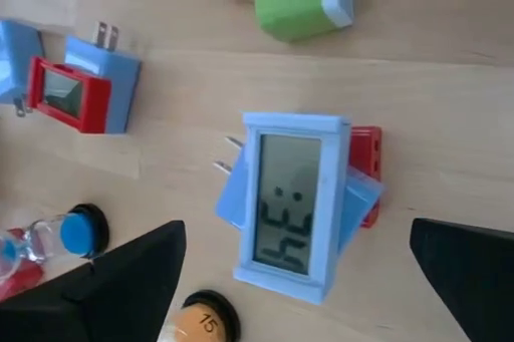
**With left and right reversed by mistake, which of the orange sand timer or the display would be picked as 'the one on the right'?**
the orange sand timer

**Dragging a cursor across the photo from the right edge to the left edge, which would it pass first, the orange sand timer or the display?**
the display

